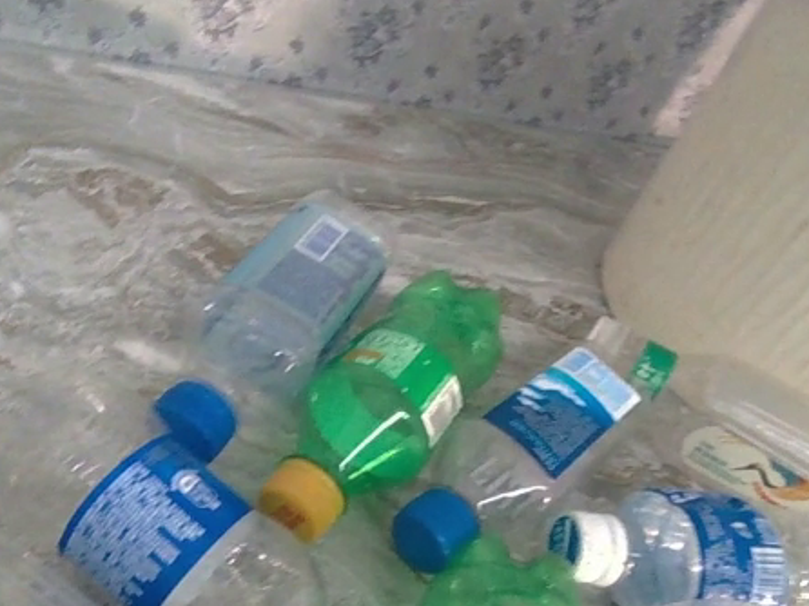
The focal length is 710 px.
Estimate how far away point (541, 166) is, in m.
0.57
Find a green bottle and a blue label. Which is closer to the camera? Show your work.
Green bottle: at (380, 407), depth: about 28.6 cm
Blue label: at (162, 508), depth: about 22.9 cm
Depths: 22.9 < 28.6
Answer: blue label
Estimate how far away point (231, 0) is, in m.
0.50
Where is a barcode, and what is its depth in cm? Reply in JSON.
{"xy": [323, 236], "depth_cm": 33.8}
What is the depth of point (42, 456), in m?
0.23
